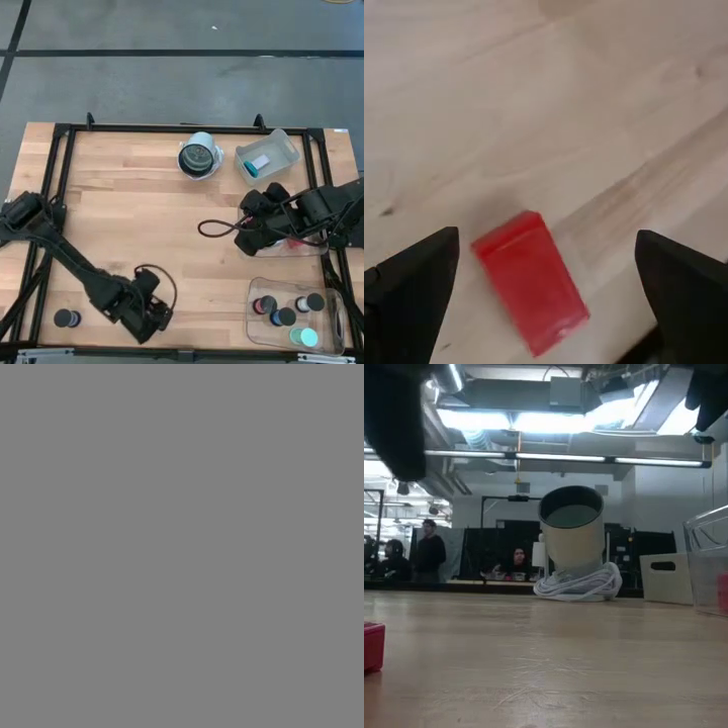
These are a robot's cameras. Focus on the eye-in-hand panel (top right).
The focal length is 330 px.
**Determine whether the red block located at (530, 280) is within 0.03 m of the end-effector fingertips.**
No.

